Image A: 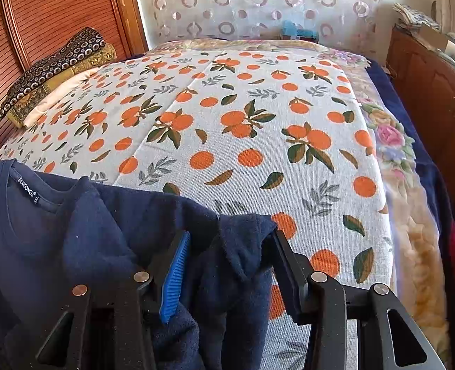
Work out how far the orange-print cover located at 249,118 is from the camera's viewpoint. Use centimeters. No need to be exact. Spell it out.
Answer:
twenty-one centimetres
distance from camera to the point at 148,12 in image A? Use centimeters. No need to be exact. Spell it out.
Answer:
one hundred sixty-two centimetres
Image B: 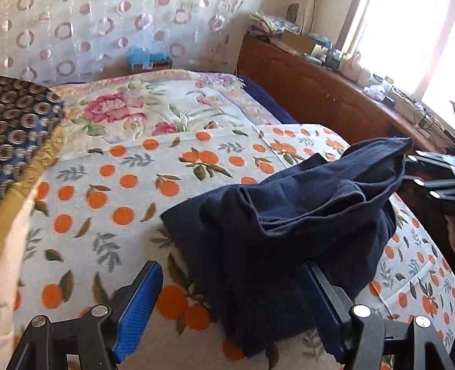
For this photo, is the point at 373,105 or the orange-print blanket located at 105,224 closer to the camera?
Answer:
the orange-print blanket located at 105,224
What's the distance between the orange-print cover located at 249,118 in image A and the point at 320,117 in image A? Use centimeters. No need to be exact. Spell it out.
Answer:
seven centimetres
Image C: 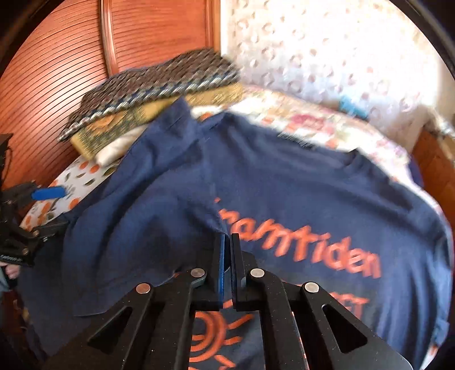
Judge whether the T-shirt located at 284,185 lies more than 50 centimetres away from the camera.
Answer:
no
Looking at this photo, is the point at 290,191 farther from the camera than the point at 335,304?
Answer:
yes
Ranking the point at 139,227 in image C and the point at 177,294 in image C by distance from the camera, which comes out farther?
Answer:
the point at 139,227 in image C
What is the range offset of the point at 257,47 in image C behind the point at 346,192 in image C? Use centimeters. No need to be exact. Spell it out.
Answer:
one hundred twenty-four centimetres
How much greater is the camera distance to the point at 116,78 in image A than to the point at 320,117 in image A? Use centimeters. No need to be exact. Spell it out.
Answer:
thirteen centimetres
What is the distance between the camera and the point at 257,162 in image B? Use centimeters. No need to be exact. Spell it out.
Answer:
twenty-nine centimetres
